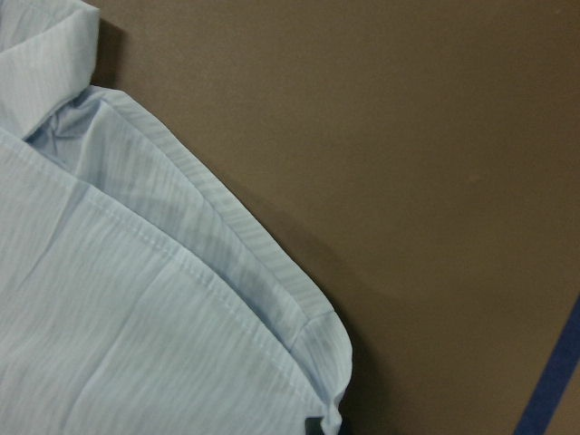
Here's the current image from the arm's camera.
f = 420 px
From the lens, the spot at 86,206 is about 20.8 centimeters away.
Comparing how far the spot at 56,55 and the spot at 427,56 are from the camera, the farther is the spot at 56,55.
Along the camera's viewing axis, the spot at 317,229 is 18.7 centimeters out.
